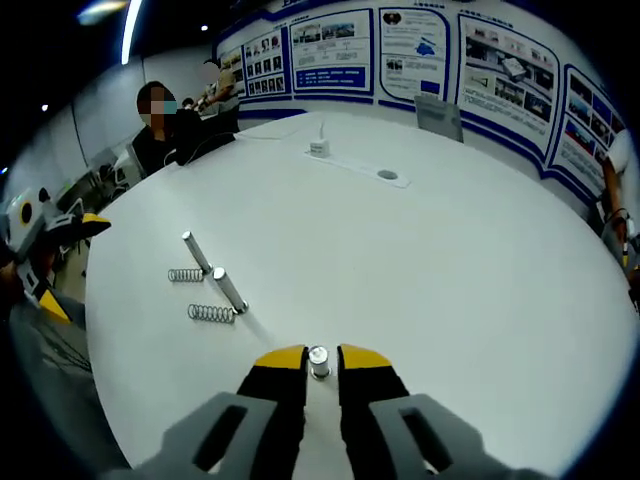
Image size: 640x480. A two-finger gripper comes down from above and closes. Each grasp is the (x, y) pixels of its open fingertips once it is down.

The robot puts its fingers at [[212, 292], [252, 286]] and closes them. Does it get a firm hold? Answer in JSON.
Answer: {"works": true}

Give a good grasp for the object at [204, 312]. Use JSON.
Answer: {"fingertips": [[218, 299], [241, 283]]}

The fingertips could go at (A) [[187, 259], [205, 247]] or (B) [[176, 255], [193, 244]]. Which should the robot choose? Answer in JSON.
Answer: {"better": "A", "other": "slips"}

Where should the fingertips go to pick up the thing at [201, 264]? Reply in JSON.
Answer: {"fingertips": [[191, 265], [202, 244]]}

